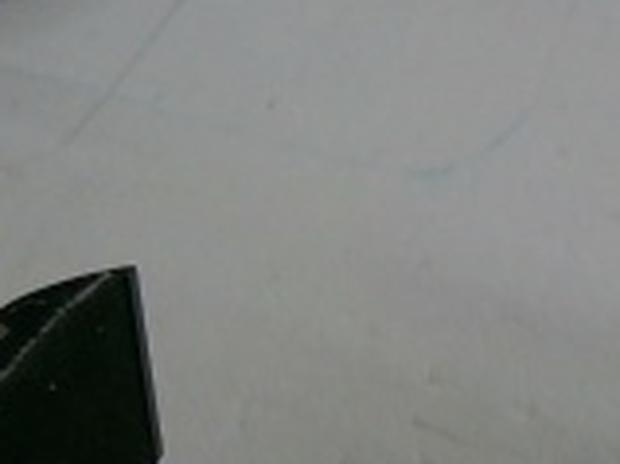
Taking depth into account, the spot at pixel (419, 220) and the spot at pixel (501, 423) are 6.2 centimetres apart.
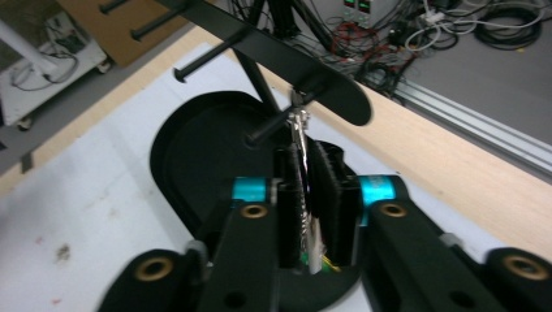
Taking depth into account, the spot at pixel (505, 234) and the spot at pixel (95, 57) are 208.7 centimetres apart.
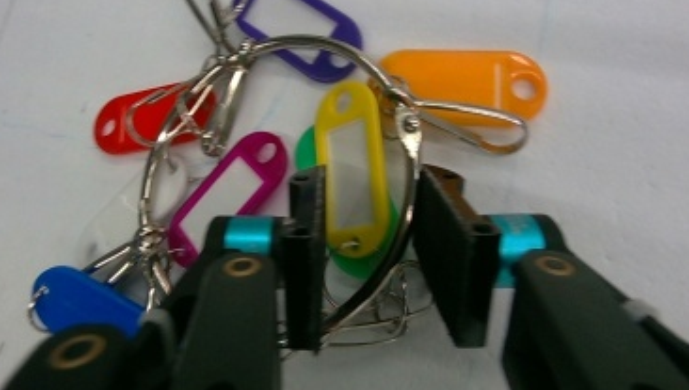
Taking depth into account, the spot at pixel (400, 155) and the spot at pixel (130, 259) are 8.6 centimetres apart.
